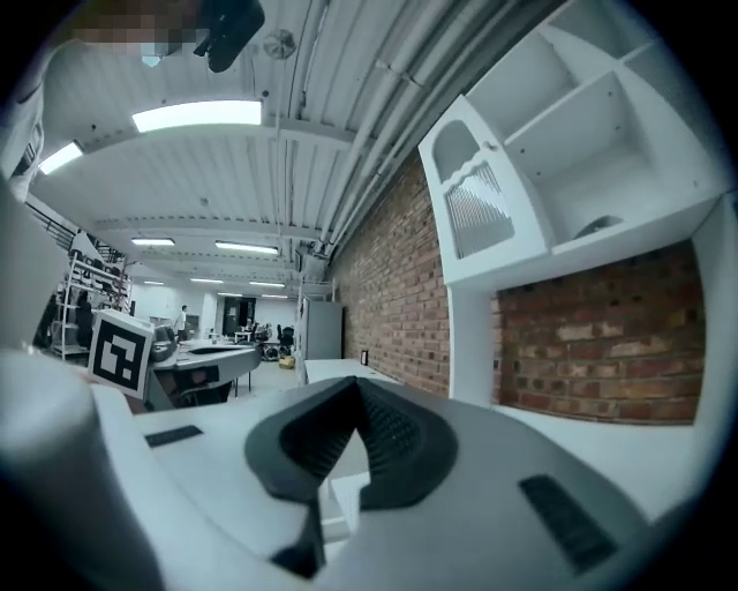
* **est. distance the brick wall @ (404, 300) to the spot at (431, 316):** 1.0 feet.
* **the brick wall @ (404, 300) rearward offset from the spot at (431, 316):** 0.9 feet.
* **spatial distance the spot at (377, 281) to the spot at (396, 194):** 2.8 feet.
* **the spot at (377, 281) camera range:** 5.6 feet.
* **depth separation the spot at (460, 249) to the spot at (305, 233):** 8.3 feet.
